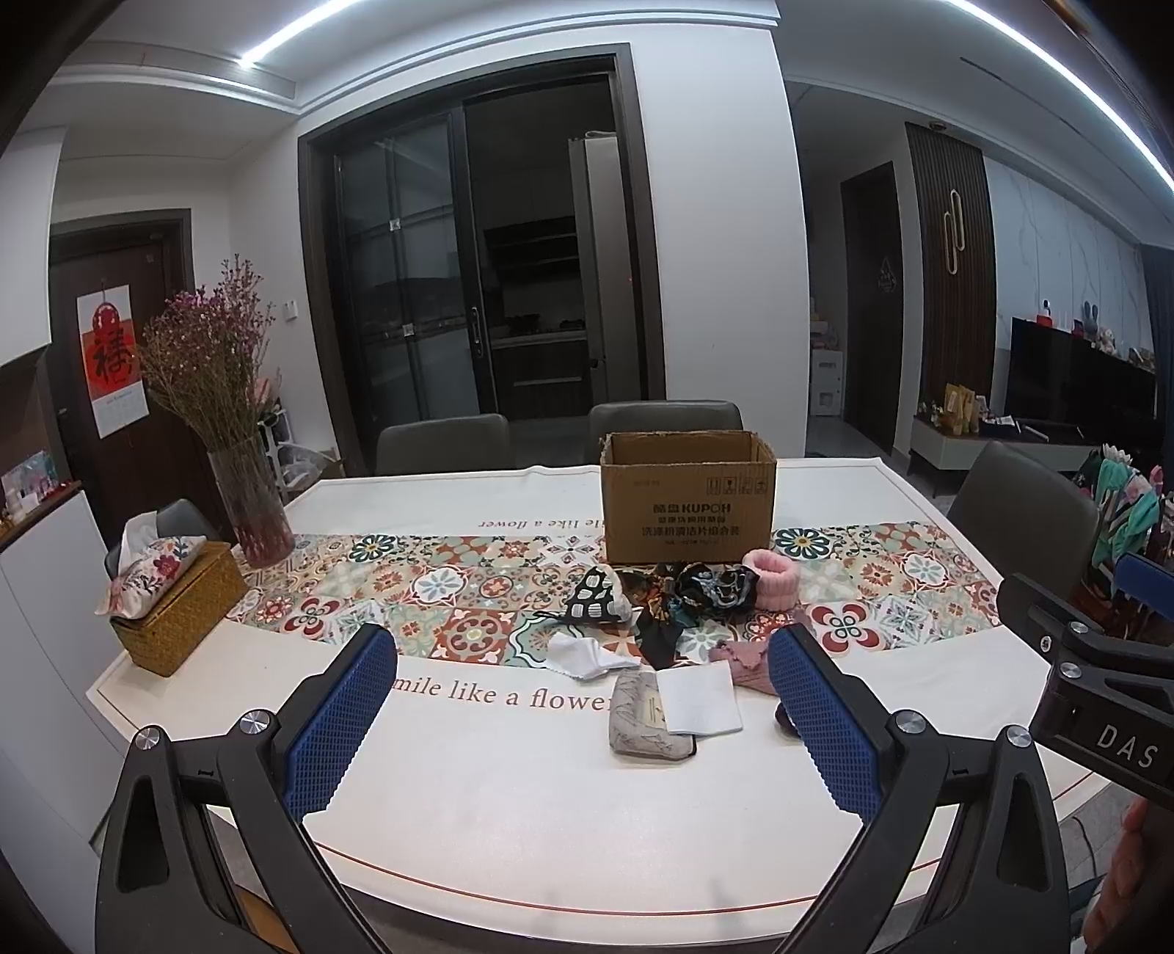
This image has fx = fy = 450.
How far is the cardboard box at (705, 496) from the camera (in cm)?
60.1
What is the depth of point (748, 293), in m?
1.483
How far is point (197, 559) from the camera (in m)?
0.565
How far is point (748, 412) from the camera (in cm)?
168.7
